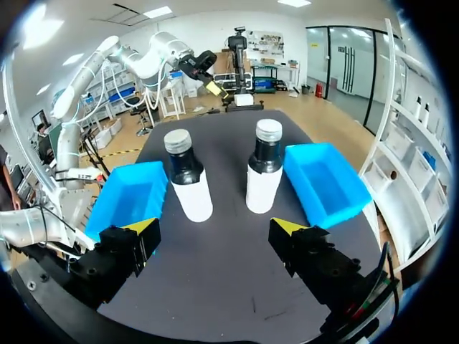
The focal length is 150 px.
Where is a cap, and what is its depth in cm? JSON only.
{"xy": [177, 140], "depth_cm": 20.0}
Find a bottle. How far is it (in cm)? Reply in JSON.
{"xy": [188, 179], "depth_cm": 23.3}
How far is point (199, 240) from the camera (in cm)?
28.4
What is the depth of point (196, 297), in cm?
19.6
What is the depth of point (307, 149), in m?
0.381
